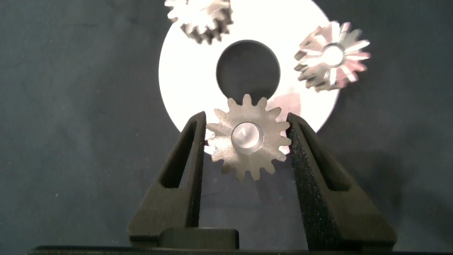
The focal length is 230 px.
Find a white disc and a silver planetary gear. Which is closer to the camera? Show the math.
White disc: pixel (274, 22), depth ~ 17.4 cm
Silver planetary gear: pixel (248, 141), depth ~ 11.3 cm
Comparison: 11.3 < 17.4
Closer: silver planetary gear
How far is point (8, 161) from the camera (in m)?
0.203
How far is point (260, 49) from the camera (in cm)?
18.1
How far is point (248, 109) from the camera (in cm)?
11.1
